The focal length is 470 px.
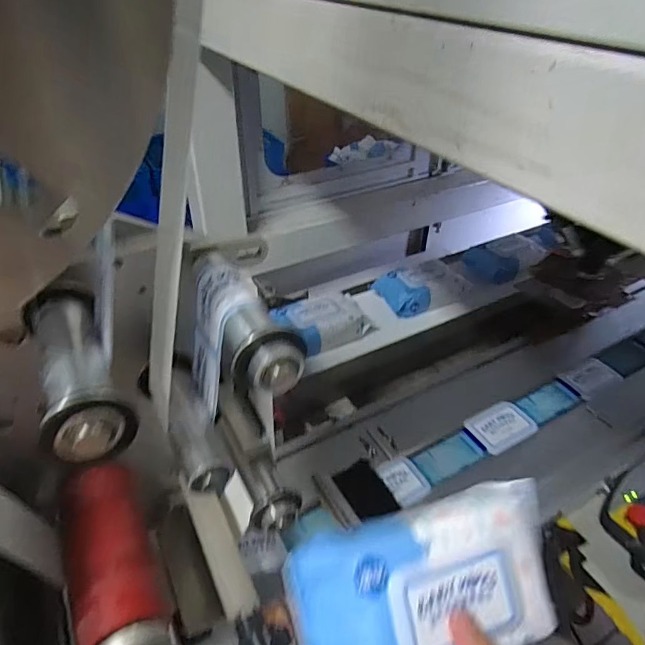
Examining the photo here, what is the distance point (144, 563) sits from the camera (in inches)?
13.96

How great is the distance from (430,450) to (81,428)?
0.52 m

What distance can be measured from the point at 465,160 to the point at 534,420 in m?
0.50

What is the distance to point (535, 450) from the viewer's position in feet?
2.14

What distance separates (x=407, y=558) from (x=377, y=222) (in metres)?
1.05

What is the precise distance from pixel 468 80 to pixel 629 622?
58.3 cm

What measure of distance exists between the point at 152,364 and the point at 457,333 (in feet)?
2.72

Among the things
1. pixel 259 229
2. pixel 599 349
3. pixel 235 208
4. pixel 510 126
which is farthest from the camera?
pixel 259 229

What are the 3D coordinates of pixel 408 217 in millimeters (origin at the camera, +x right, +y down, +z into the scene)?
(233, -285, 1280)

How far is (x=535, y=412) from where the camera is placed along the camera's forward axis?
2.281 ft

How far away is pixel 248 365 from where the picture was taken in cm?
25.2

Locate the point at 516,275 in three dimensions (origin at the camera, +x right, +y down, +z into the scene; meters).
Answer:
(0.414, -0.099, 1.009)

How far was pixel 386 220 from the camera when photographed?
4.169ft

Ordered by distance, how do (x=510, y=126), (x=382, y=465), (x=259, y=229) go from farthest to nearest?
(x=259, y=229) > (x=382, y=465) > (x=510, y=126)

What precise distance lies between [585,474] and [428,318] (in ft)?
1.28

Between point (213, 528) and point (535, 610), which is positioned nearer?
point (535, 610)

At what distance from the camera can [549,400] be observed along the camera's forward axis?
0.71 meters

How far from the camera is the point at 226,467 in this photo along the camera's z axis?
11.26 inches

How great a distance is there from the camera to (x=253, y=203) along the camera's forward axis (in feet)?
3.66

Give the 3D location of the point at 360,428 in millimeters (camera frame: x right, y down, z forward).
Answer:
(54, 151, 675)

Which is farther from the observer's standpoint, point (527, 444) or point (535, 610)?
point (527, 444)

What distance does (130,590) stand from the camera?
333mm

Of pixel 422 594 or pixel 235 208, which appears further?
pixel 235 208
